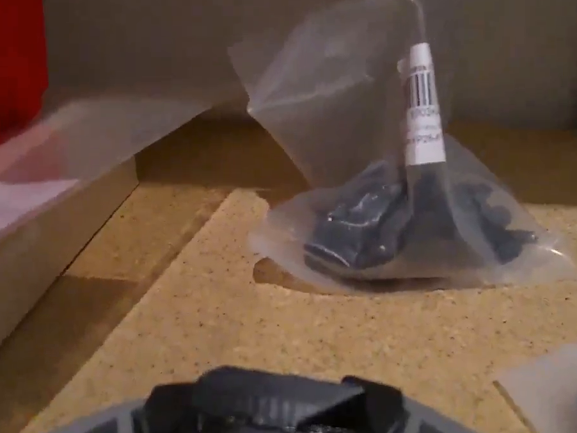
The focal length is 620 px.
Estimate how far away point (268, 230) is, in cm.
18.7
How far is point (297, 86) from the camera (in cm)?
17.4
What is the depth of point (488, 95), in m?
0.320
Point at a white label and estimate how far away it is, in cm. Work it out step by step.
Pixel: (424, 132)
Edges: (419, 43), (425, 164)
Span in the image = sqrt((425 - 419)^2 + (164 - 43)^2) = 121 px
Actual span ≈ 3.1 cm
Depth = focal length * actual span / span in the image = 620 * 3.1 / 121 = 15.9 cm
